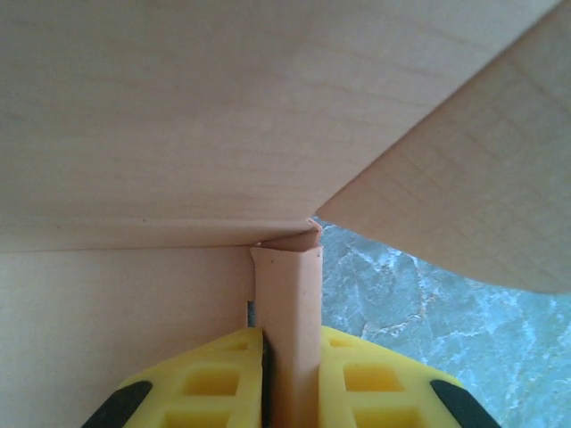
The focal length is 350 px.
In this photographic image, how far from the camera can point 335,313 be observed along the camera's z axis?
12.0 cm

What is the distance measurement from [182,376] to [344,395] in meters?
0.03

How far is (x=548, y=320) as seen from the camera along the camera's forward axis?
0.584 feet

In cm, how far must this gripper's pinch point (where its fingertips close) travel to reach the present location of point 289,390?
2.6

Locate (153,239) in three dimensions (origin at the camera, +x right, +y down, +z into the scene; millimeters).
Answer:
(-31, 6, 79)

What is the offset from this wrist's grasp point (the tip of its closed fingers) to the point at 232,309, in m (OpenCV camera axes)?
(-0.016, -0.007, 0.004)

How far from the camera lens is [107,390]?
84 mm

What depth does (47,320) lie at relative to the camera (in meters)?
0.08

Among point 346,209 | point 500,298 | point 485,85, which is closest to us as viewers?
point 485,85

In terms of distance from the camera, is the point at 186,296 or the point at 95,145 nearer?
the point at 95,145

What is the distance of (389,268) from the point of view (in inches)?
5.25

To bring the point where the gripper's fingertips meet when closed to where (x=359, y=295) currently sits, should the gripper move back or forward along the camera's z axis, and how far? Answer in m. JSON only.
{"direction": "forward", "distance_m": 0.032}

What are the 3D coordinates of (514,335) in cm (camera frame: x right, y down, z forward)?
(10.7, 5.9, 16.4)

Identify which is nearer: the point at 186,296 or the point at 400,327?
the point at 186,296

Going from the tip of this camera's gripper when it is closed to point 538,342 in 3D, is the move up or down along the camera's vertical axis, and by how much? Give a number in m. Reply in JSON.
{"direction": "down", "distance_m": 0.030}

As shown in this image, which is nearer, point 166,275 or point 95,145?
point 95,145

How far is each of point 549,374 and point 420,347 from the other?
91 mm

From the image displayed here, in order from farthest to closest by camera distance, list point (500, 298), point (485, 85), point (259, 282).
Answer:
point (500, 298) → point (259, 282) → point (485, 85)

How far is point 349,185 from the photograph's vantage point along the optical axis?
61 millimetres

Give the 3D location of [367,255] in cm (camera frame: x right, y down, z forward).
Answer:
(2.9, 1.6, 12.9)

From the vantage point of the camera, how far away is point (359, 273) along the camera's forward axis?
0.416 ft

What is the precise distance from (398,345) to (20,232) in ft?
0.40

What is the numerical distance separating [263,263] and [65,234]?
0.141 feet

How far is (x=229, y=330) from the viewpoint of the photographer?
0.10 m

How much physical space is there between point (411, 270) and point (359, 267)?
0.03 metres

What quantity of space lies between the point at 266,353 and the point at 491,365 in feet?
0.41

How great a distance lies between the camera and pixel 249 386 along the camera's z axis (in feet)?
0.20
